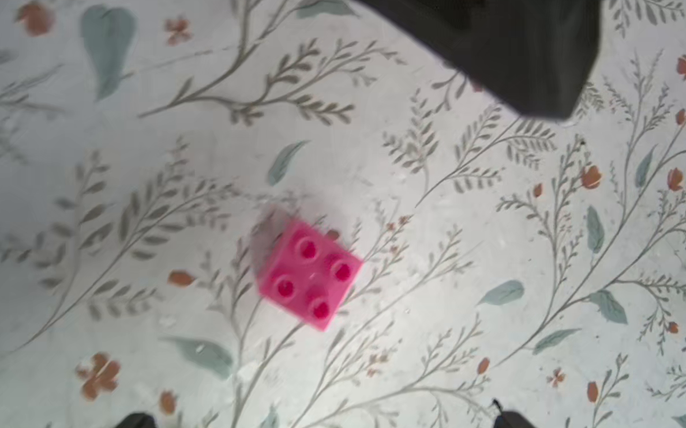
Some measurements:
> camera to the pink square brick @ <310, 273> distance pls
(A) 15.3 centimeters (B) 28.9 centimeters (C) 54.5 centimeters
(A)
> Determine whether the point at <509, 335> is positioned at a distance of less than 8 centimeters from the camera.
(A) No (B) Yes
(A)
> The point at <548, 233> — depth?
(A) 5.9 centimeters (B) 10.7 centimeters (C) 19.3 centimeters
(C)
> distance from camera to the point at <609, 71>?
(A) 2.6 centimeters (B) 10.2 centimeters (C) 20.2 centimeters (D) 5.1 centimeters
(C)
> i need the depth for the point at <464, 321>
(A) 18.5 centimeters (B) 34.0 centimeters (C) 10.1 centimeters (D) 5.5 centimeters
(A)
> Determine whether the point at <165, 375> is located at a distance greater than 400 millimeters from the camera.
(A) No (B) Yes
(A)
